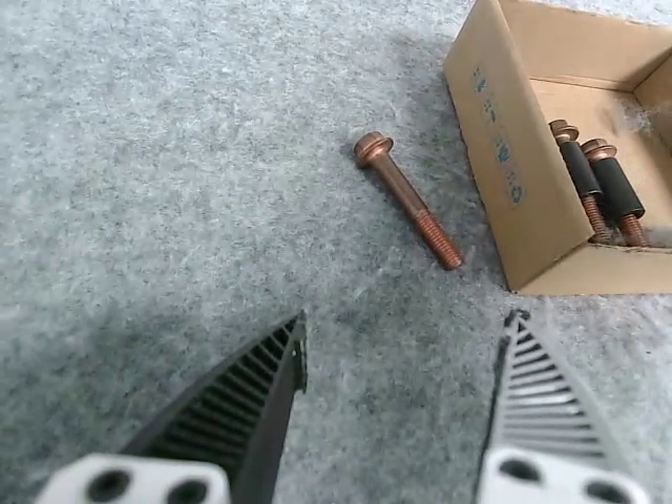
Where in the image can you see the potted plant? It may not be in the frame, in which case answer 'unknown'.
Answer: unknown
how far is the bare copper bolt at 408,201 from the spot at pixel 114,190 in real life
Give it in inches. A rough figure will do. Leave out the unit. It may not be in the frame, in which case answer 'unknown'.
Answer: 5
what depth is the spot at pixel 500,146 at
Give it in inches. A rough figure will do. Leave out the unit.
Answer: 9
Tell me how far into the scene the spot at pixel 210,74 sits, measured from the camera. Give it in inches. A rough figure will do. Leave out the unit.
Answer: 10
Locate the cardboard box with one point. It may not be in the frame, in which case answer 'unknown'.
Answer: 503,158
